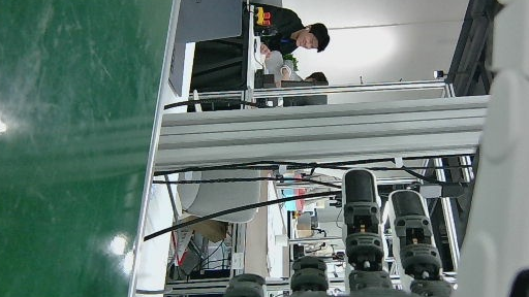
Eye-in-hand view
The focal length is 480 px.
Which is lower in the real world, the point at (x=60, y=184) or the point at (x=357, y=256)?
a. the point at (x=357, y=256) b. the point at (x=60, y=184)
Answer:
b
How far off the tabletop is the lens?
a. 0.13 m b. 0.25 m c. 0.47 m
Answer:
a
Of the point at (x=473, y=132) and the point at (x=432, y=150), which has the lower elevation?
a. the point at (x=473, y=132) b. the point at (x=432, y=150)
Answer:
b
